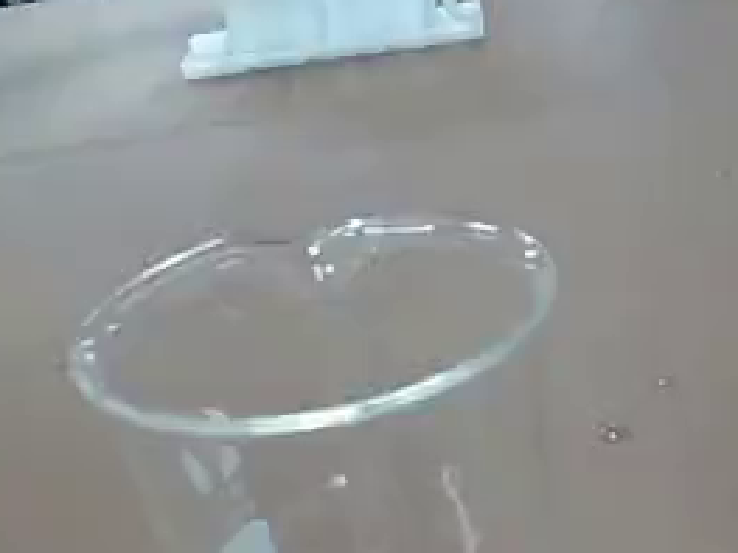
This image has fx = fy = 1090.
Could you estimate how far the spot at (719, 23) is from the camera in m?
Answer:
0.74 meters or so.
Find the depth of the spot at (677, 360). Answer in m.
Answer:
About 0.33 meters from the camera.
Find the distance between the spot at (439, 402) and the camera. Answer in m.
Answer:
I'd say 0.20 meters.
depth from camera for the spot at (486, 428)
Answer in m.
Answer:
Roughly 0.21 meters.
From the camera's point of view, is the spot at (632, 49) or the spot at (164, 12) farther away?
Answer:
Looks like the spot at (164, 12).
